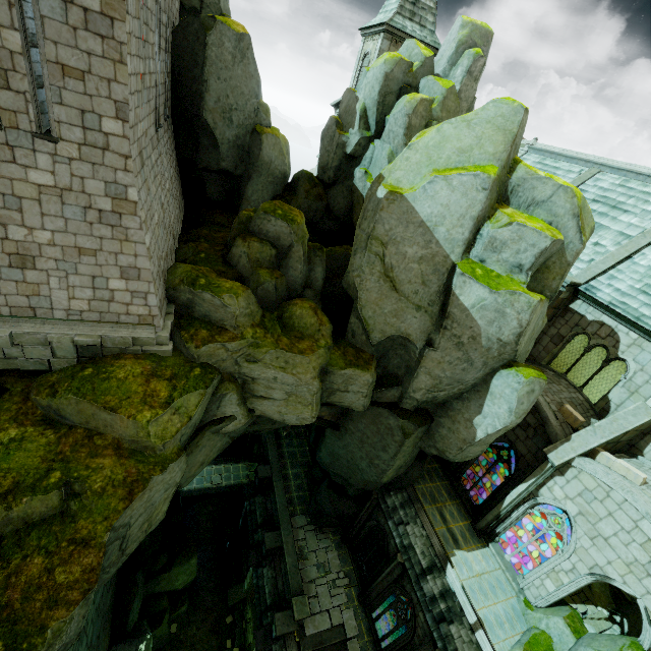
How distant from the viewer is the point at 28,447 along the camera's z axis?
7.54 meters

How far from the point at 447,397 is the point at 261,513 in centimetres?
1692

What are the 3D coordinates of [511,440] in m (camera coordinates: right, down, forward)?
(8.90, 5.53, 15.60)

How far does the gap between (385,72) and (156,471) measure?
65.3 feet

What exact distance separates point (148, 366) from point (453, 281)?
10.0 m

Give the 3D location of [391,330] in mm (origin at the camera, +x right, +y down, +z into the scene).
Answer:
(2516, 176, 12484)

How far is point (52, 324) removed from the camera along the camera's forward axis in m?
8.91

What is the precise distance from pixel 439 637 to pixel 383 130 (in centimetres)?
2457

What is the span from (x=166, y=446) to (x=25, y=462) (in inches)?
111

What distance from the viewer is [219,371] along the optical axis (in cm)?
1060

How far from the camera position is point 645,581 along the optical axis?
35.7 feet

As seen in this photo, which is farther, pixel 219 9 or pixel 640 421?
pixel 219 9

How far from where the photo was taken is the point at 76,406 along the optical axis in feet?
27.2

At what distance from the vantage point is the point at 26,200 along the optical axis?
25.3 ft

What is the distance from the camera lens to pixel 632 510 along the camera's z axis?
1130 centimetres

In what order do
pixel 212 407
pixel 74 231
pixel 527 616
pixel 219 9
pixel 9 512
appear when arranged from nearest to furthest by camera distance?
pixel 9 512
pixel 74 231
pixel 212 407
pixel 527 616
pixel 219 9

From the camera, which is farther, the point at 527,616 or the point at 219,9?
the point at 219,9

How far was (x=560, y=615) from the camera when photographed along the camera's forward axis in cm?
1299

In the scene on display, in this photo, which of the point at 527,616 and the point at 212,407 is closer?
the point at 212,407

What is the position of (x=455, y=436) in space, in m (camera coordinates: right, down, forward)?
(5.35, 4.60, 13.44)

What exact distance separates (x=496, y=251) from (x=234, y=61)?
14069mm

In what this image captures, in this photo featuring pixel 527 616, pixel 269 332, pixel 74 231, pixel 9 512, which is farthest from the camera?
pixel 527 616

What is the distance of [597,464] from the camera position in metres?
12.5
